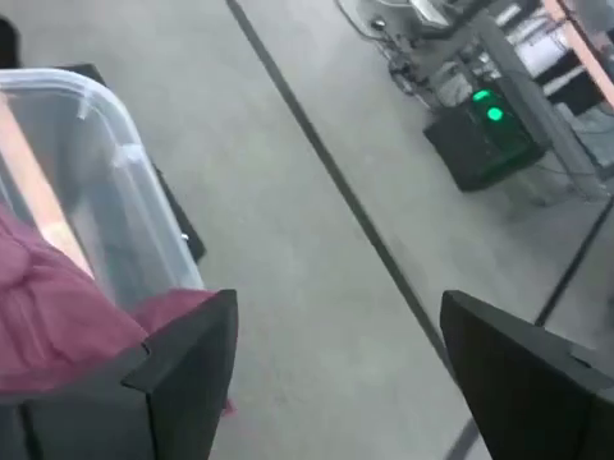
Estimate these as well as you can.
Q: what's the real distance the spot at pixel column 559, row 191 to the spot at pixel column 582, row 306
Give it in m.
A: 0.84
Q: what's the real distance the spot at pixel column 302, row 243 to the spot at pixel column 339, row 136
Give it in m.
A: 0.68
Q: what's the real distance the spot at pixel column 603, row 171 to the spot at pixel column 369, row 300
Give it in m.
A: 1.68
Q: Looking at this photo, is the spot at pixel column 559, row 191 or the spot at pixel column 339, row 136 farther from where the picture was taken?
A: spot at pixel column 559, row 191
